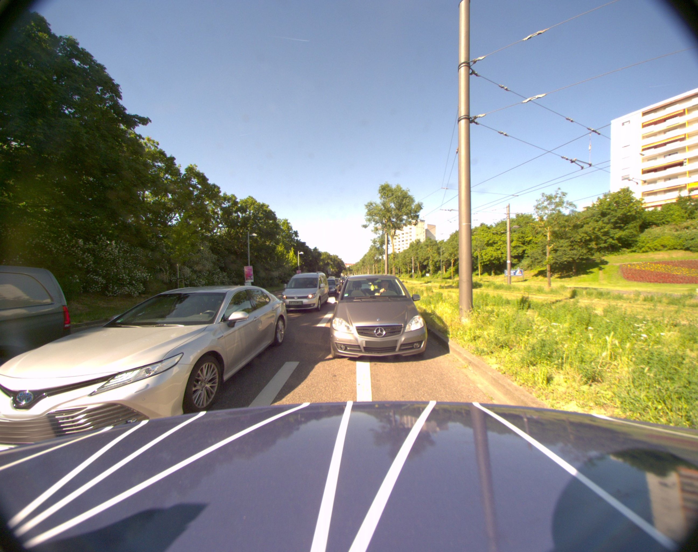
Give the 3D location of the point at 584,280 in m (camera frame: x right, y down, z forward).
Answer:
(30.83, 0.17, 32.31)

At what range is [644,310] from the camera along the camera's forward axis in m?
9.36

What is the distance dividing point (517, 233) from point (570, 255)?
2265cm

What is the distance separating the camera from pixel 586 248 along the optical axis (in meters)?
33.5

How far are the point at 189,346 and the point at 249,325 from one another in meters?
1.46

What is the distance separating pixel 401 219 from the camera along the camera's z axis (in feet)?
57.7

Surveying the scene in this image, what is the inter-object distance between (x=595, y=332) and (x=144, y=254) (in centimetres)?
2328

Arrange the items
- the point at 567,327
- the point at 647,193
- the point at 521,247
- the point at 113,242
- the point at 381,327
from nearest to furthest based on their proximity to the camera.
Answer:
the point at 381,327 < the point at 567,327 < the point at 113,242 < the point at 521,247 < the point at 647,193

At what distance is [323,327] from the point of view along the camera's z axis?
814 cm

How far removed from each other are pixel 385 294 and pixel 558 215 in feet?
62.4

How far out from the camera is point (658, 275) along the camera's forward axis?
27811 mm

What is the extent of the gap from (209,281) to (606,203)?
178 feet

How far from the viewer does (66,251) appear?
13.2 meters

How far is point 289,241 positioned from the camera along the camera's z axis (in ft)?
182

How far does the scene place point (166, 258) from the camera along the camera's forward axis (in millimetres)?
20141

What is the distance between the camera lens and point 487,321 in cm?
614

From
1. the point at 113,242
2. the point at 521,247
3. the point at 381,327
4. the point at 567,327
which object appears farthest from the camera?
the point at 521,247

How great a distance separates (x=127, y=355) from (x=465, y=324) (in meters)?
6.38

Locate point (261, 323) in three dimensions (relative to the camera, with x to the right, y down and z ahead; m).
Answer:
(-1.70, 0.86, 4.70)

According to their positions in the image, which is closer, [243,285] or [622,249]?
[243,285]

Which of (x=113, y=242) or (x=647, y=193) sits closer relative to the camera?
(x=113, y=242)

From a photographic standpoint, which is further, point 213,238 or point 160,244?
point 213,238

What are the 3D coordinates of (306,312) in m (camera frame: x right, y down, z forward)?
(-2.12, 1.61, 11.79)
